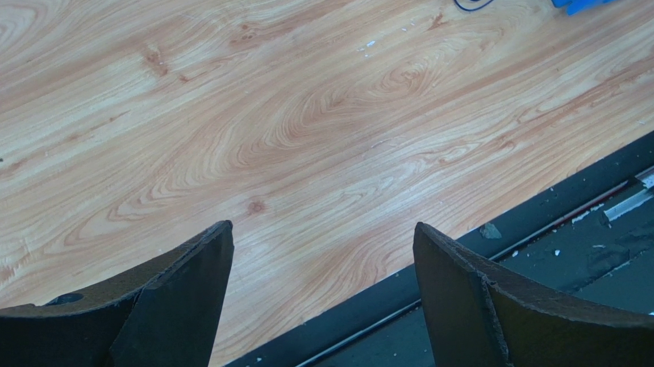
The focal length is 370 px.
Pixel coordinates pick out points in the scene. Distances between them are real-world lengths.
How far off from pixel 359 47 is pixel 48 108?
30.1cm

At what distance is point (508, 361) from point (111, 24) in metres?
0.42

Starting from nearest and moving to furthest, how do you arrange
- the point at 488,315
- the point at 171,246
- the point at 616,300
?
the point at 488,315 → the point at 171,246 → the point at 616,300

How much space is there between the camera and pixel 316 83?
36.2cm

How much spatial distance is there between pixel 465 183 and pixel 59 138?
389 mm

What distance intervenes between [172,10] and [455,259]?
0.37 meters

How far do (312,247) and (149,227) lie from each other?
0.499 feet

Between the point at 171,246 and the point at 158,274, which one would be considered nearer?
the point at 158,274

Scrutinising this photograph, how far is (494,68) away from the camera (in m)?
0.38

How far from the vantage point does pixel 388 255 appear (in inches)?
13.92

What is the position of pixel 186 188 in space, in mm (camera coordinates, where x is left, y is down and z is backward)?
(132, 4, -343)

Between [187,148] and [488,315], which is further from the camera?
[187,148]

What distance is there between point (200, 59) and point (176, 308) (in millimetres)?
315

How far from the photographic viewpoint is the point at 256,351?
0.34 m

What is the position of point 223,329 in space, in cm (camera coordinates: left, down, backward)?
(9.5, 13.4, -33.4)

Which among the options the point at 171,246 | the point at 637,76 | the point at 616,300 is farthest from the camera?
the point at 637,76

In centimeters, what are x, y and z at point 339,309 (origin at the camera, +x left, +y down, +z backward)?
(-1.2, 12.0, -34.7)

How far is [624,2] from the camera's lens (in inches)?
15.74

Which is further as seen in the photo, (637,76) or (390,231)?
(637,76)

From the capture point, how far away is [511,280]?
0.09 m

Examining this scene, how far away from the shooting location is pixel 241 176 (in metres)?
0.35

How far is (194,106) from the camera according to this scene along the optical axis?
35.1 centimetres

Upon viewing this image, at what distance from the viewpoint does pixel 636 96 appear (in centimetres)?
39.1
